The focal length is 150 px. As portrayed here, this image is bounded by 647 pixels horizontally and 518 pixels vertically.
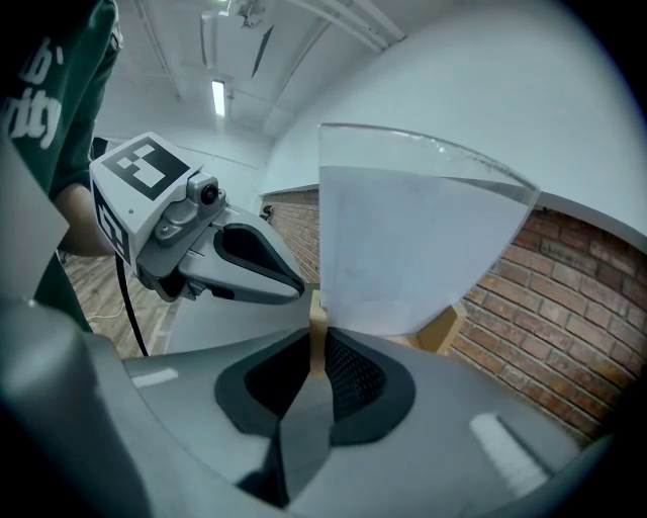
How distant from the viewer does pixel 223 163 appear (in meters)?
3.140

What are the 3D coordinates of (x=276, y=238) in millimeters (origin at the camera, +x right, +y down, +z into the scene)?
(-47, -17, 155)

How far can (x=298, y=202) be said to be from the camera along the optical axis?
1.752 meters

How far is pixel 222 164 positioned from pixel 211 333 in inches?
169.75

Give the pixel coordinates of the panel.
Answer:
[404,243]

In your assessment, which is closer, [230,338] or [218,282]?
[218,282]

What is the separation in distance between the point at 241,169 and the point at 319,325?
4.486 m

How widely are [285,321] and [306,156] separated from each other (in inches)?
62.60

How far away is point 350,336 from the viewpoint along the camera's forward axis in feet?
0.299

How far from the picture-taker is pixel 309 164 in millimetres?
1362

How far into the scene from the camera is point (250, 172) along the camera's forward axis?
3.516m

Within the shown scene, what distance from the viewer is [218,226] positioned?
0.418ft

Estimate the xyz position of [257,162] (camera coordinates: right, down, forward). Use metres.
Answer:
(-1.705, -2.459, 3.540)

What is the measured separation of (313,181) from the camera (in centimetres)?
122.3

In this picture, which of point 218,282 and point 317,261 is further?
point 317,261

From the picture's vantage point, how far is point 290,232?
5.950 ft

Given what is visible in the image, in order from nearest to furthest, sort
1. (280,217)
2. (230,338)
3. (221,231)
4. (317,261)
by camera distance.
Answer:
(221,231), (230,338), (317,261), (280,217)

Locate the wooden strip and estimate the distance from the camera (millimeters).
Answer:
[315, 329], 100 millimeters

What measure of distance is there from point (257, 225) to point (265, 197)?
3.859 meters
